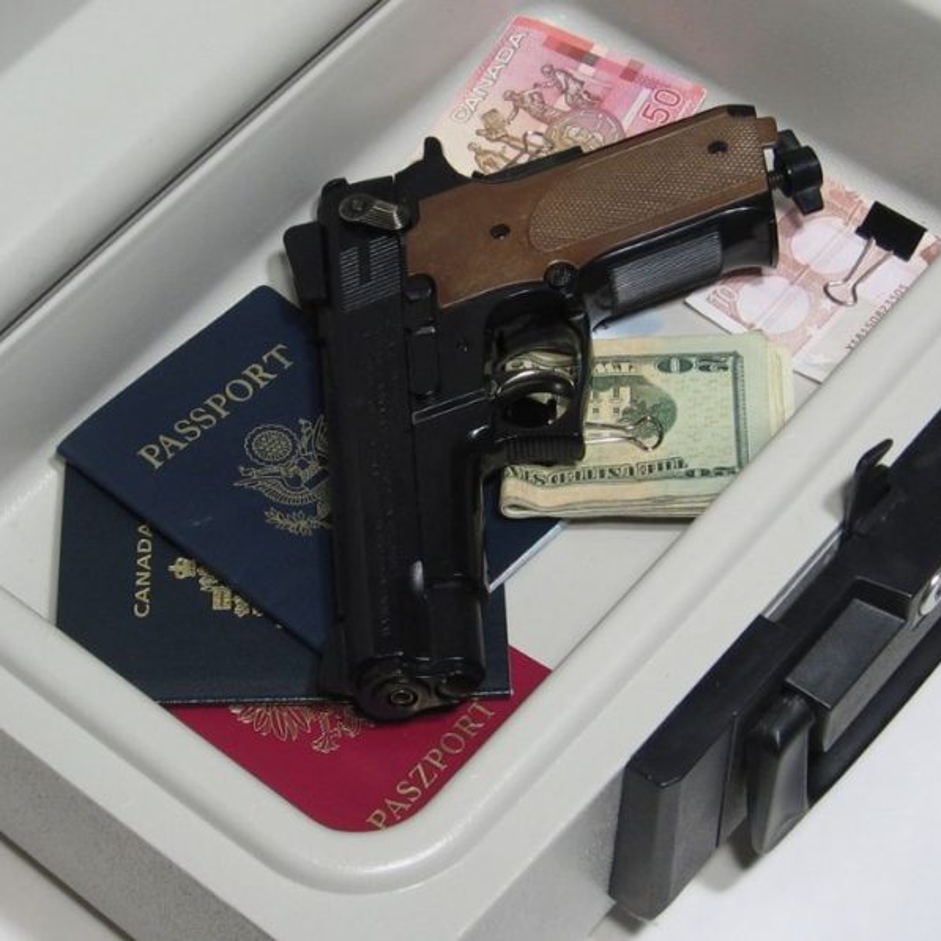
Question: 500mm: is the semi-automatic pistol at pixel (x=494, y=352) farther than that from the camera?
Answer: yep

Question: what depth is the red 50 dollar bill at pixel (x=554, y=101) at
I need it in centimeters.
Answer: 116.2cm

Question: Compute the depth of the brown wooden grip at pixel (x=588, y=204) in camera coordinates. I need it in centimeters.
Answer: 107.8cm

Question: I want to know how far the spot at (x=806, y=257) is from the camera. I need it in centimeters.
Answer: 113.1cm

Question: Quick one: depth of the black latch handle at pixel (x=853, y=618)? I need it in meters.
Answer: 0.993m

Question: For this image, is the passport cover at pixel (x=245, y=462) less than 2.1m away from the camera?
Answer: yep

